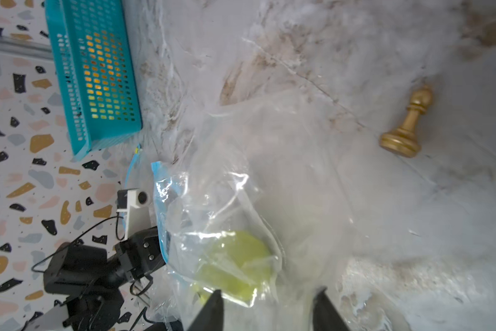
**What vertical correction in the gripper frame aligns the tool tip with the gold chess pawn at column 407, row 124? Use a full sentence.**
In the gripper frame, the vertical correction needed to align with the gold chess pawn at column 407, row 124 is 0.058 m up.

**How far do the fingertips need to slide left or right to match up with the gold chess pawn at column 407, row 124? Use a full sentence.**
The TCP must translate sideways to align with the gold chess pawn at column 407, row 124, by 0.089 m to the right.

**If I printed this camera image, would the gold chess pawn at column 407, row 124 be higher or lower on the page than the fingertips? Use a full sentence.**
The gold chess pawn at column 407, row 124 is higher in the camera image.

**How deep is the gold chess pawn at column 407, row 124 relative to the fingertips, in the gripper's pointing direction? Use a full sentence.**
The approach-axis offset between the TCP and the gold chess pawn at column 407, row 124 is 0.075 m.

